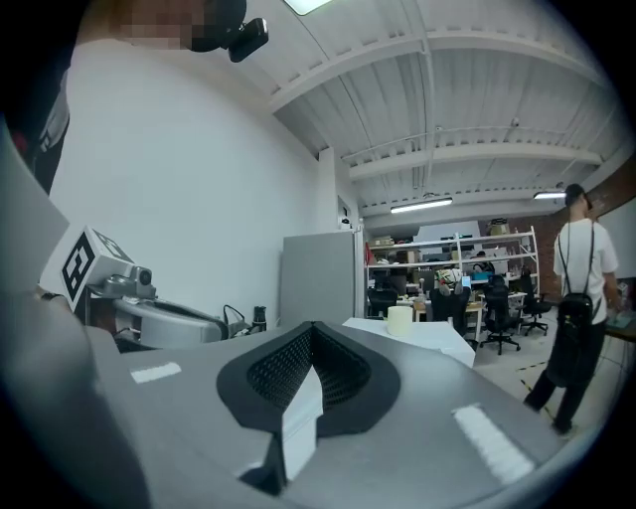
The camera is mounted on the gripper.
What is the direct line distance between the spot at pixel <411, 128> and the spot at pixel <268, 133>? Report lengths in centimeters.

That's roughly 170.1 centimeters.

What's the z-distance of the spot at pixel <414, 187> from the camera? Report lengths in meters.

2.626 meters from the camera.

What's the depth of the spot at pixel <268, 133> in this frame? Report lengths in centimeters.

I'd say 114.5 centimeters.

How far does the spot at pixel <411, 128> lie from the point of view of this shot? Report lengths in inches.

Its depth is about 54.4 inches.

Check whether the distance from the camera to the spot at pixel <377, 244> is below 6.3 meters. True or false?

true

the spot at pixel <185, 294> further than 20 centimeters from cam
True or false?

true

